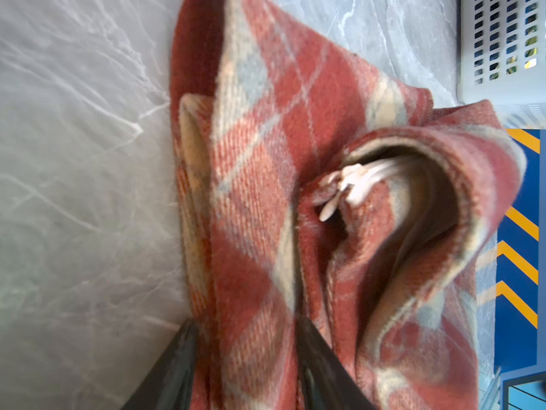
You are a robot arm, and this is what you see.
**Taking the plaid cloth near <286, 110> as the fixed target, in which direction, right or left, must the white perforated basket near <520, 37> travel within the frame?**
left

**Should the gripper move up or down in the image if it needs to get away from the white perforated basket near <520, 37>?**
down

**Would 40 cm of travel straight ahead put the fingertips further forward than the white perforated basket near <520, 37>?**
yes

